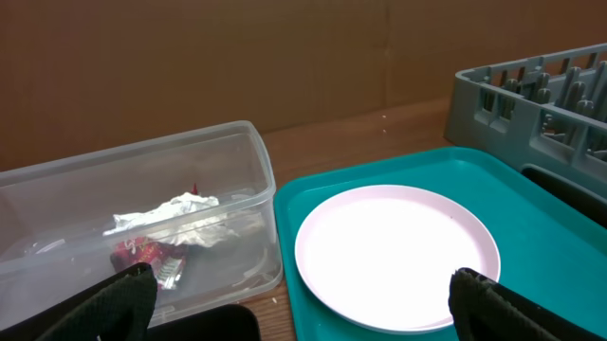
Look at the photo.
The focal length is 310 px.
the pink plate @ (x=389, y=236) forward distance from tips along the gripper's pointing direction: 18.5 centimetres
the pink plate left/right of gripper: Right
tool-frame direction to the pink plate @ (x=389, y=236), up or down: Down
